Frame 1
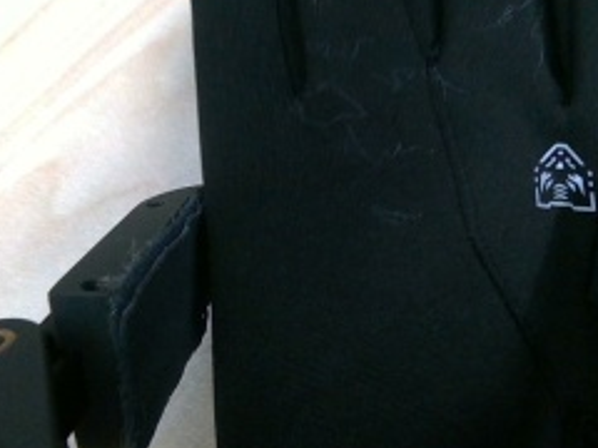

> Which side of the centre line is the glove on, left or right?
right
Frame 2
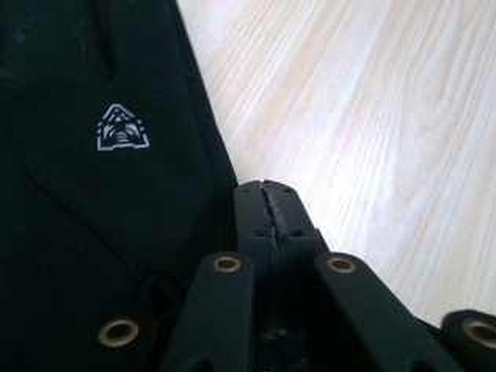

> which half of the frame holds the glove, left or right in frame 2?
left
